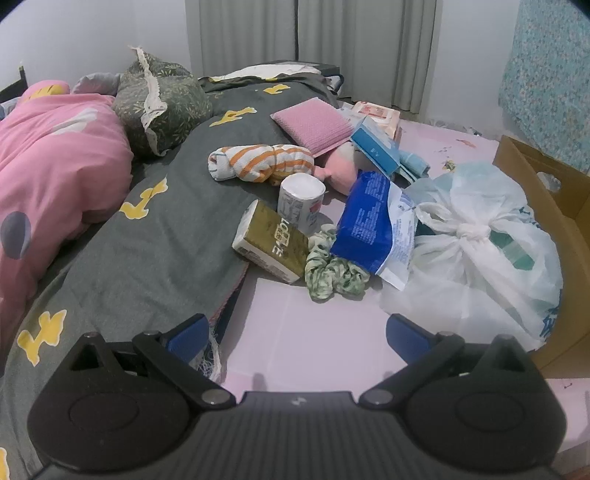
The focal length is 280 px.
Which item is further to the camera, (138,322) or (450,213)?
(450,213)

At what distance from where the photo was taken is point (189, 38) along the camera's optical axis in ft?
5.881

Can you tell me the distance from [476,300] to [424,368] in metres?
0.173

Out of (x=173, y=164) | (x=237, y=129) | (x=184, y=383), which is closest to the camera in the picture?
(x=184, y=383)

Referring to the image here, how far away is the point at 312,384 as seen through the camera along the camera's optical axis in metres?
0.211

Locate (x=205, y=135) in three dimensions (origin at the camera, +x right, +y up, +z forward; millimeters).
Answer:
(-131, 163, 351)

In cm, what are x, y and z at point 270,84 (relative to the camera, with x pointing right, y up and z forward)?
(-6.5, 39.2, 56.4)

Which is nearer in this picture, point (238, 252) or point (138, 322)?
point (138, 322)

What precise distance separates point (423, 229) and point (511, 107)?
1.890 meters

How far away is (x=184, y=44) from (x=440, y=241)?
8.917 ft

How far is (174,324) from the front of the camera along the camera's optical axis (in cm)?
19.0

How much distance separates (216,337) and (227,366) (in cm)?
2.8

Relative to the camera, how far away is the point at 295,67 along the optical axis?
2.265 feet

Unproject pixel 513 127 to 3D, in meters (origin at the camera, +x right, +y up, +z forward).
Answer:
(1.494, 0.853, 1.322)

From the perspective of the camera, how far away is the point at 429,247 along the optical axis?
23.9cm

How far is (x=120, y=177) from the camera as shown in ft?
0.993

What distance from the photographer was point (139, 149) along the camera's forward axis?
0.392 metres

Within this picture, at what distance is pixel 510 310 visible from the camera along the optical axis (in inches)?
7.03

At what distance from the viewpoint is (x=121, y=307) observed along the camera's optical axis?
0.187 metres

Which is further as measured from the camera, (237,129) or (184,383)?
(237,129)

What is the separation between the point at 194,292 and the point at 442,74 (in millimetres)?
2228

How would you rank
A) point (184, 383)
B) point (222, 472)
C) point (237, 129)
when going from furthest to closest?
point (237, 129) > point (184, 383) > point (222, 472)

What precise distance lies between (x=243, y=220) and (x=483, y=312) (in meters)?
0.235
